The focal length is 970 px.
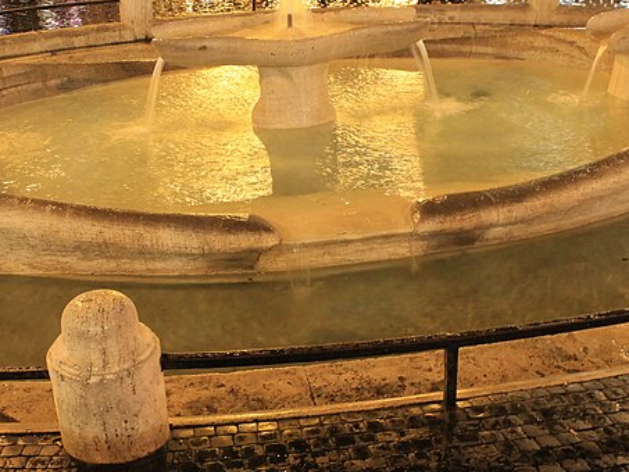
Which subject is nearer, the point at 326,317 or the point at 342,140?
the point at 326,317

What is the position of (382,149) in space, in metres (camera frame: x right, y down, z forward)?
(0.47, -0.61, 6.78)

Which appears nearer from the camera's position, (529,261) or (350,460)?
(350,460)

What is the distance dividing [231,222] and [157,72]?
3167 mm

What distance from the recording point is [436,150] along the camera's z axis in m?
6.68

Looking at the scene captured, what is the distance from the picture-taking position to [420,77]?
28.8 feet

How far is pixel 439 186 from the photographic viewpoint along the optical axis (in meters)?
6.00

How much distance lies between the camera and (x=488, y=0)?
12.1 meters

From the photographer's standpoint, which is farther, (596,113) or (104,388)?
(596,113)

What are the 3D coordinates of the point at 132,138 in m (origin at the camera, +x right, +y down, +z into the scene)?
(-1.37, -0.74, 7.27)

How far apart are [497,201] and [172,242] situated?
5.68 feet

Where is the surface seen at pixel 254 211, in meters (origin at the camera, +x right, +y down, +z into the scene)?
(-0.33, -0.13, 5.33)

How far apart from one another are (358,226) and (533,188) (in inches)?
40.2

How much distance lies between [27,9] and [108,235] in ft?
18.6

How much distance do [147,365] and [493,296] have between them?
216 cm

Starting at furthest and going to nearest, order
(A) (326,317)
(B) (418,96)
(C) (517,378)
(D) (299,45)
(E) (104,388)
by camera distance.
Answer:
1. (B) (418,96)
2. (D) (299,45)
3. (A) (326,317)
4. (C) (517,378)
5. (E) (104,388)

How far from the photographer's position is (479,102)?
25.9 feet

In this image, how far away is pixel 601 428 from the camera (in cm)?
357

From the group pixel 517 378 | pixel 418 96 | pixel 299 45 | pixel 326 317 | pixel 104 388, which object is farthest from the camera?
pixel 418 96

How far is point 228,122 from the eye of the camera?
768 centimetres

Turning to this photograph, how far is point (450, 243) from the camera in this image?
16.9ft

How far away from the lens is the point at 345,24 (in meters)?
7.83

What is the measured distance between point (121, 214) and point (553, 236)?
7.83ft
